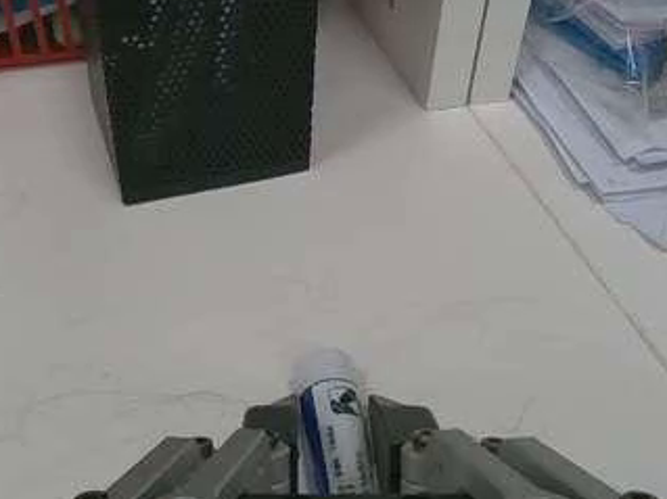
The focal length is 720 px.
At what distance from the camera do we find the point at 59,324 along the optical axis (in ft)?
0.724

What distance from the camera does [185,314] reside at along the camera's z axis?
0.226m

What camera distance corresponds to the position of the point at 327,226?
0.837 feet

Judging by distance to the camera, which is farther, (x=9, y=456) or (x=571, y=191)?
(x=571, y=191)

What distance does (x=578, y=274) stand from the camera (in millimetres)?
247

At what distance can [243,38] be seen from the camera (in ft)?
0.761

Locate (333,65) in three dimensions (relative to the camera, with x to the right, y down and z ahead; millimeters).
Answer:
(0, -83, 323)

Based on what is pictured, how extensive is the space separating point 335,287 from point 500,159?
0.094 m

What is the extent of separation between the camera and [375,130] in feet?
0.963

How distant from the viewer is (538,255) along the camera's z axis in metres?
0.252

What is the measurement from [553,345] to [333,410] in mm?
81

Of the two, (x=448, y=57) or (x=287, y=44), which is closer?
(x=287, y=44)

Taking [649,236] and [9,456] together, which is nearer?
[9,456]

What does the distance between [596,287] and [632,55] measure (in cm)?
10.6

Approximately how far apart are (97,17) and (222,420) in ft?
0.414

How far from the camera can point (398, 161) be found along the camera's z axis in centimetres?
28.1

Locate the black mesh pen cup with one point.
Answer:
(203, 11)

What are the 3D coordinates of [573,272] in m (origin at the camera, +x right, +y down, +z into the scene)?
(0.081, 0.008, 0.247)
